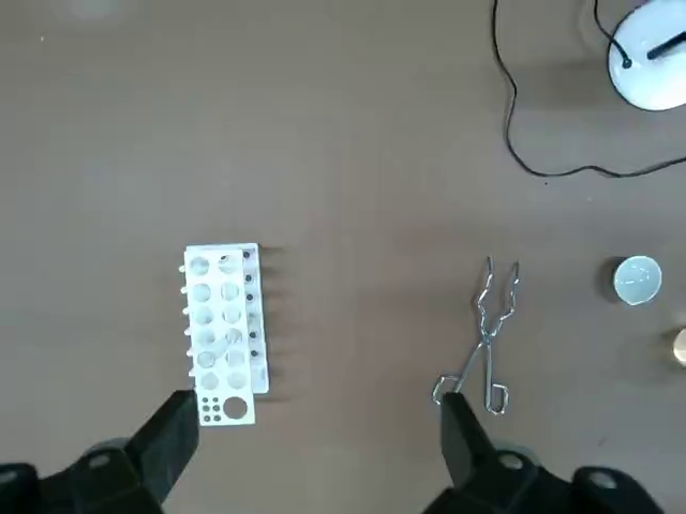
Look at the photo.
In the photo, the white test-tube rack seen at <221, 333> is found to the left of the gripper.
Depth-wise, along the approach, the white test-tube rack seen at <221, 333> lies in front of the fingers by 340 mm.
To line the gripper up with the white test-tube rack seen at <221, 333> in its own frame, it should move 148 mm left and 79 mm down.
